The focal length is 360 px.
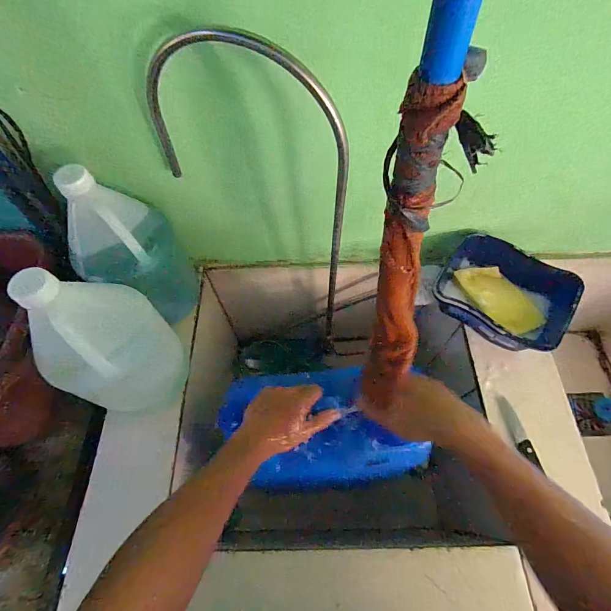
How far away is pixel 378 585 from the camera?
1.553ft

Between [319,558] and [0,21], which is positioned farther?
[319,558]

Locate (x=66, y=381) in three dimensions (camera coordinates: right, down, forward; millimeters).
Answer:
(-279, 88, 415)

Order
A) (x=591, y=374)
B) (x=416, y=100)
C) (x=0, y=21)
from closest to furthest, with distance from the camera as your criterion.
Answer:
(x=416, y=100), (x=0, y=21), (x=591, y=374)

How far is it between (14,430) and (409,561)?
0.629 meters

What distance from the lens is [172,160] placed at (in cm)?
48.0

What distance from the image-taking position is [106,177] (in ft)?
1.696

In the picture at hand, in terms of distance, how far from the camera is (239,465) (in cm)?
42.3

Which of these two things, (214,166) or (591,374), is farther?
(591,374)

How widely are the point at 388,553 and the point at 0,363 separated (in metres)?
0.640

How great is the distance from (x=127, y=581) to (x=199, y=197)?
480 millimetres

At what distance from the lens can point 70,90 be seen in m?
0.432

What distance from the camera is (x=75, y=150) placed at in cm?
48.6

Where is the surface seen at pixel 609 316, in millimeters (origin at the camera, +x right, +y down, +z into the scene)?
(822, 29, 961)

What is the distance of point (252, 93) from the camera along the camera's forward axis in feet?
1.432

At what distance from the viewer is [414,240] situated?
26.2cm

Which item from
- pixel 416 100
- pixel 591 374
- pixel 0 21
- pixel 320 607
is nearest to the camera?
pixel 416 100

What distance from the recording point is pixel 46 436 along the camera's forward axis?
0.611 meters

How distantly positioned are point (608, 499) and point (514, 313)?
26.97 inches

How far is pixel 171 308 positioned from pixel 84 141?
264mm

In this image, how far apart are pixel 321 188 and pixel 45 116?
379 millimetres

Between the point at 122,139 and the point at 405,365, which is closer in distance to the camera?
the point at 405,365

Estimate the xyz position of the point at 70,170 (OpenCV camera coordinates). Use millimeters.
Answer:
(-274, -157, 414)
